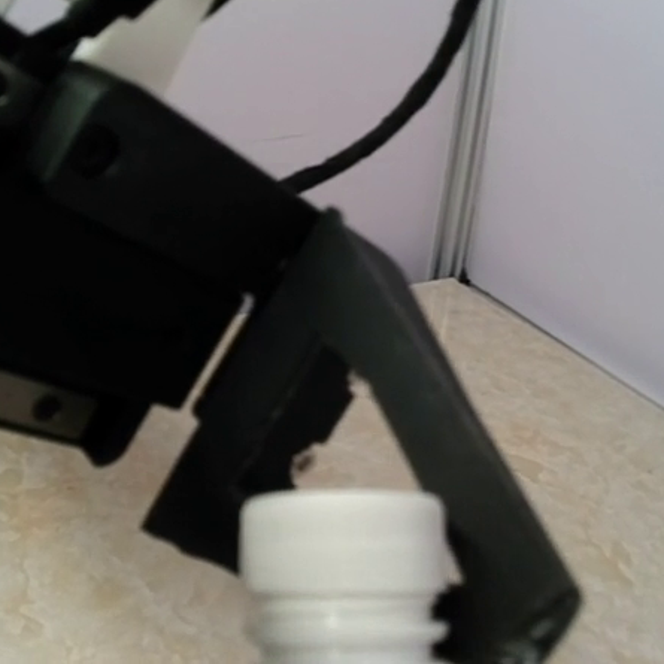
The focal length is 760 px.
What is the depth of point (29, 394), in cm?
12.6
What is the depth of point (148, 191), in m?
0.107
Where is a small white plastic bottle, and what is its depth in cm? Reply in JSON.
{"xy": [342, 560], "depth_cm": 8.0}
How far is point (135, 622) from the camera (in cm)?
42.5
